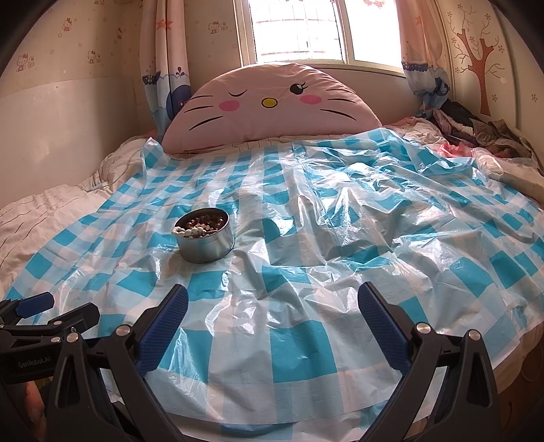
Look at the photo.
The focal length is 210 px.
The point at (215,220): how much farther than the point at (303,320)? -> 18.7 cm
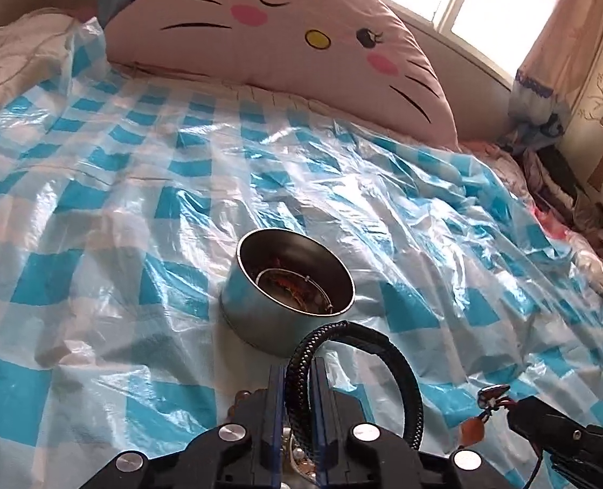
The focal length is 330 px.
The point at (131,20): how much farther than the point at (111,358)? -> 45.5 cm
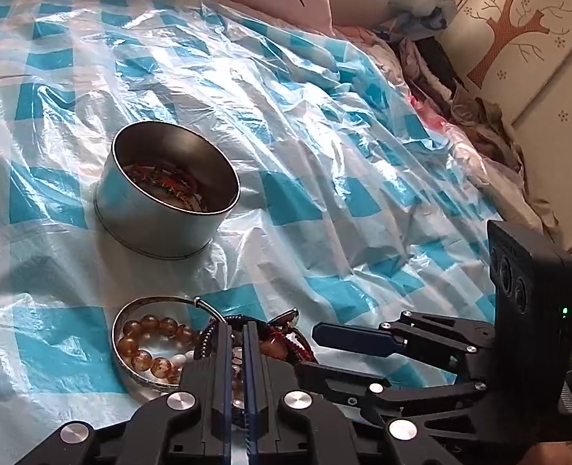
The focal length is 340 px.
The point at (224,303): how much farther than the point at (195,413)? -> 15.6 cm
